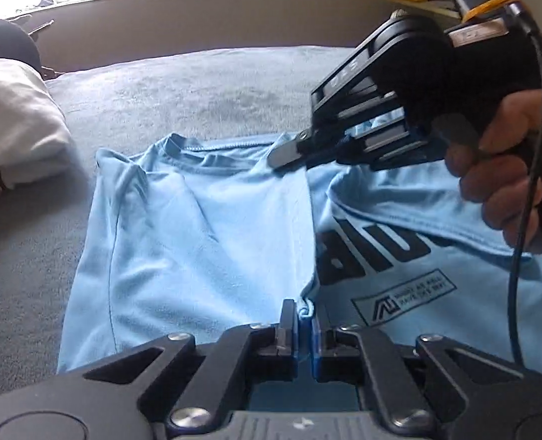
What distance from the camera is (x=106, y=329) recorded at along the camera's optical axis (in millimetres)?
170

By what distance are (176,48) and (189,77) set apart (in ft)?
3.153

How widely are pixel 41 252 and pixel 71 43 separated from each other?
136.5 cm

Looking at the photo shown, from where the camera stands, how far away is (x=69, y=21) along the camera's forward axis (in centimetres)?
114.5

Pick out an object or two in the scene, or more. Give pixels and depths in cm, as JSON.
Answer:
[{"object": "grey bed", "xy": [209, 91], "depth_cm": 50.7}, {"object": "light blue T-shirt", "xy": [198, 241], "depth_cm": 23.0}]

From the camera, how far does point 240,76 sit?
1.901ft

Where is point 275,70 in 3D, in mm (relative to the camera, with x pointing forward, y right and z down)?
(625, 5, -267)

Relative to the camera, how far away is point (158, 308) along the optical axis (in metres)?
0.181

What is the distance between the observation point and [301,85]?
55.0cm

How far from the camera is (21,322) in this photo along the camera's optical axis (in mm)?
170

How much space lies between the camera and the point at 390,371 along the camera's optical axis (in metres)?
0.073

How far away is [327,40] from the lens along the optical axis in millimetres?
1567

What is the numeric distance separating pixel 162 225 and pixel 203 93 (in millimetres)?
316

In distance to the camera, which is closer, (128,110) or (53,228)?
(53,228)

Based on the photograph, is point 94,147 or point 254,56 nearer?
point 94,147

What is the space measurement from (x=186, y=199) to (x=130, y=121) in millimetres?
207

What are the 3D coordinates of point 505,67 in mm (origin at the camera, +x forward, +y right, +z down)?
(136, 108, -72)

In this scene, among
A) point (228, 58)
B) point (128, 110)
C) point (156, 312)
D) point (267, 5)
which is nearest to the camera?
point (156, 312)
